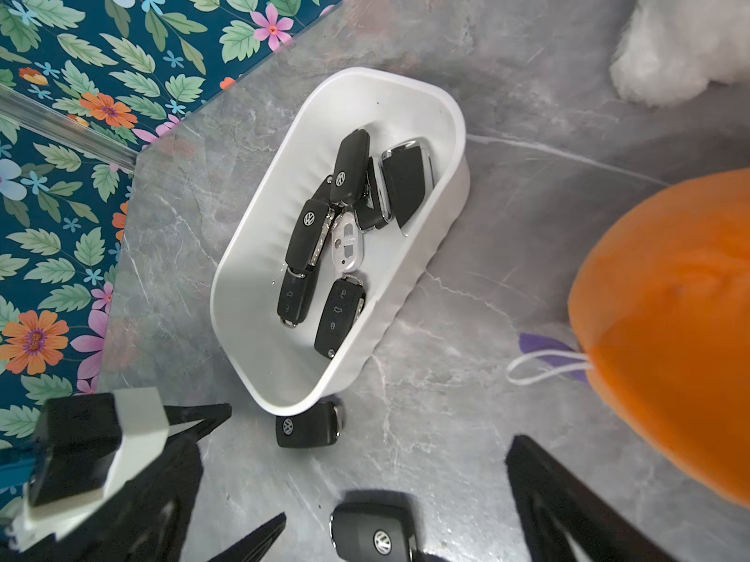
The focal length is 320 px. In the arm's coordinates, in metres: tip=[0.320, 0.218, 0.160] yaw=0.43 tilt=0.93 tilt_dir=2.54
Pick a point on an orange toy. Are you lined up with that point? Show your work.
Orange toy: at (683, 317)
Going straight down, the gripper lands at: (471, 412)
Error right in the image ≈ 0.091 m
Error up in the image ≈ 0.038 m
Image right, in the arm's axes = (cos(yaw), sin(yaw)) = (cos(0.43), sin(0.43)) = (0.909, 0.417)
Image up, in the arm's axes = (-sin(yaw), cos(yaw)) = (-0.417, 0.909)
Move = error right × image right + error up × image up = 0.091 × (0.909, 0.417) + 0.038 × (-0.417, 0.909) = (0.067, 0.072) m
Goal = tip + move = (0.320, 0.218) + (0.067, 0.072) = (0.387, 0.290) m
Distance to move = √(0.067² + 0.072²) = 0.098 m
Lined up (within 0.02 m)? 0.098 ≥ 0.02, so no
